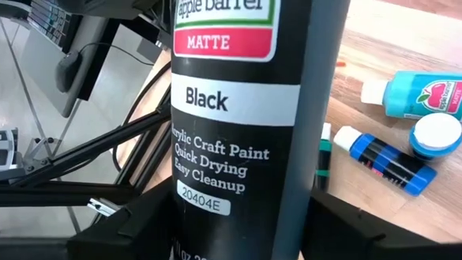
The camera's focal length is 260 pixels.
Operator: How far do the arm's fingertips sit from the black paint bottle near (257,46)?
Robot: 0.066 m
